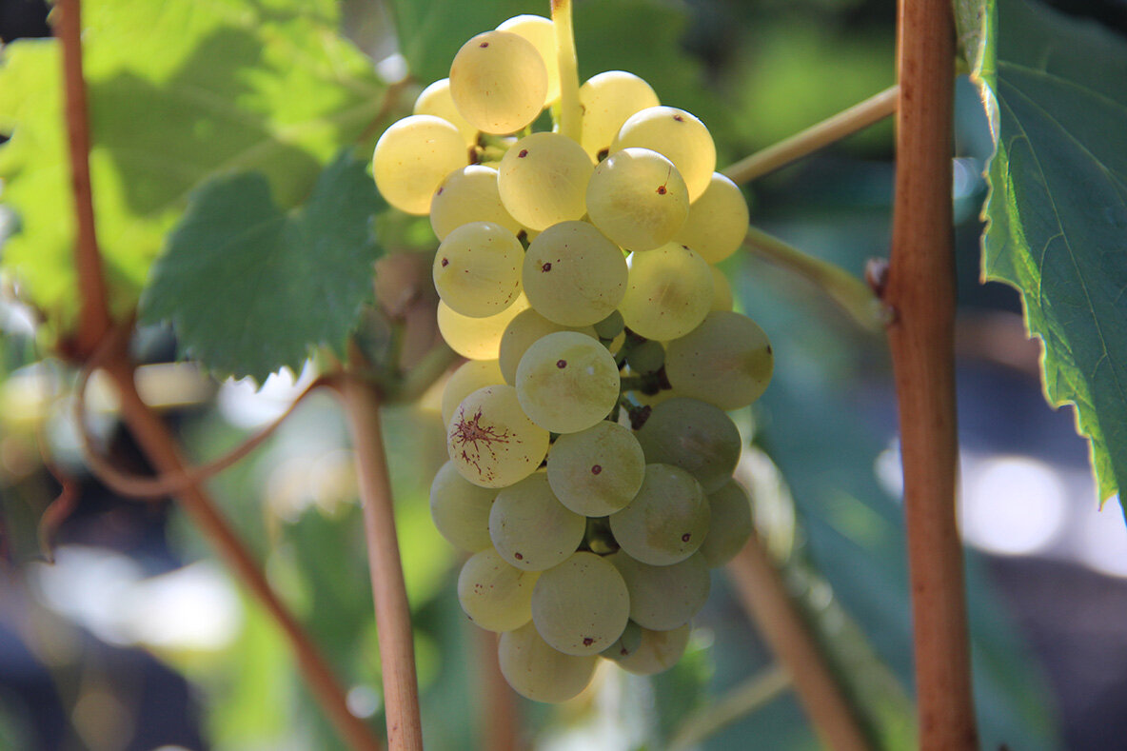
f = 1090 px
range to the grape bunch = 160 millimeters
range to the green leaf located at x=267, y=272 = 219 millimeters
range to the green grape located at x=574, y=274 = 163 millimeters
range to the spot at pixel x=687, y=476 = 168 millimeters
